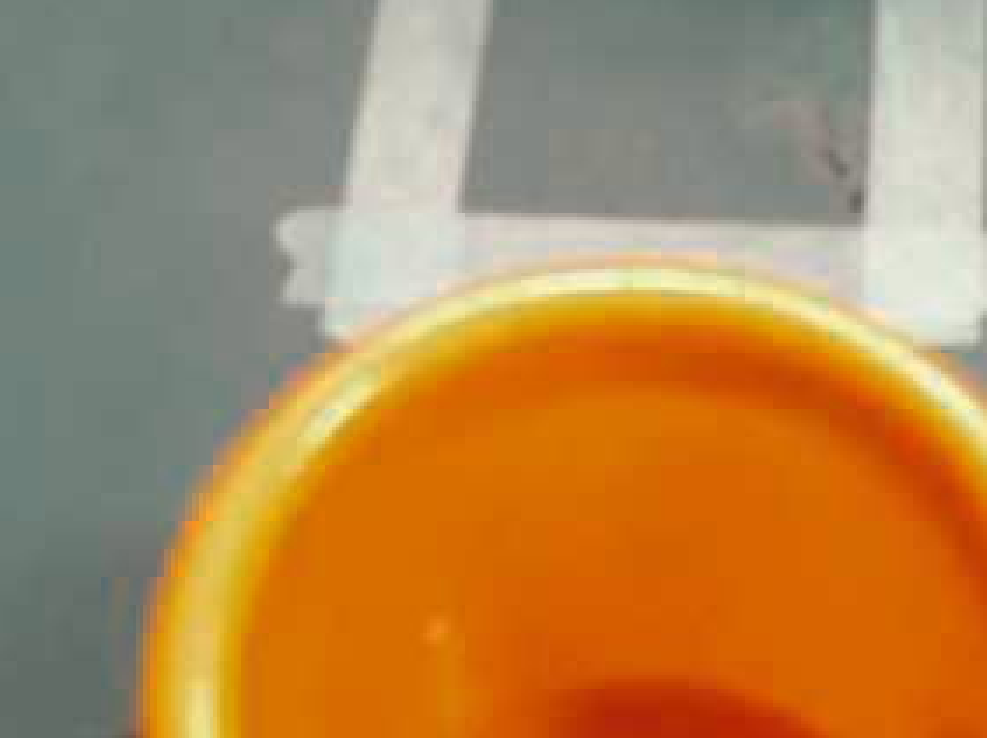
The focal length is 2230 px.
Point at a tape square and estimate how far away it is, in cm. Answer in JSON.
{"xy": [652, 92], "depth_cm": 21.8}
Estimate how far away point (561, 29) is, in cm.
22.3
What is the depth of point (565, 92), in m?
0.218
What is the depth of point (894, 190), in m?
0.211
